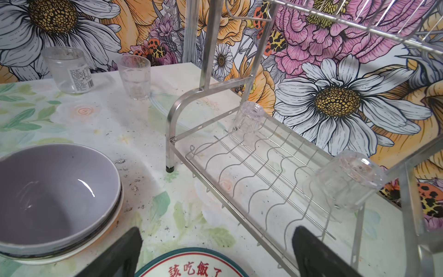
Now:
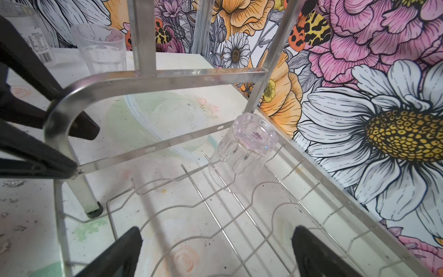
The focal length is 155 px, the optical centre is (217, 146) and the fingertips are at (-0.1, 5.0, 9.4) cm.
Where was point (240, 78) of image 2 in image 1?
[242, 82]
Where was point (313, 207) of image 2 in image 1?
[288, 150]
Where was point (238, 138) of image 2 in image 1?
[244, 114]
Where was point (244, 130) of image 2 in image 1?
[247, 109]
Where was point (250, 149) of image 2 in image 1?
[252, 118]
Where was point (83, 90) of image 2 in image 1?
[181, 105]
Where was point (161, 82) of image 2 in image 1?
[211, 91]
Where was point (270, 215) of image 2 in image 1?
[266, 153]
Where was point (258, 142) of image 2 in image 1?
[255, 114]
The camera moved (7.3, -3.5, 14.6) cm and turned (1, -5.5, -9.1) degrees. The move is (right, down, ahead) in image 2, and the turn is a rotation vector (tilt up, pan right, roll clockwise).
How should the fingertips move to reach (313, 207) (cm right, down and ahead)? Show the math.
Match in image 1: (288, 150)
Lens distortion: small, but non-square pixels can throw off triangulation
Depth ≈ 27.2 cm
Right of the camera ≈ 16.9 cm
Down from the camera ≈ 10.0 cm
From the fingertips = (right, down, depth) - fingertips = (16.9, 10.0, 27.2) - (-0.1, 5.0, 9.4) = (17.0, 5.0, 17.8) cm
Would closing now pinch that exact spot? no
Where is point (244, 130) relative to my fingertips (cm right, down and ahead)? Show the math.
Match in image 1: (247, 109)
Lens distortion: small, but non-square pixels can throw off triangulation
Depth ≈ 16.1 cm
Right of the camera ≈ 2.8 cm
Down from the camera ≈ -1.5 cm
From the fingertips = (right, down, depth) - fingertips = (2.8, -1.5, 16.1) - (-0.1, 5.0, 9.4) = (2.9, -6.5, 6.7) cm
Would closing now pinch that exact spot? no
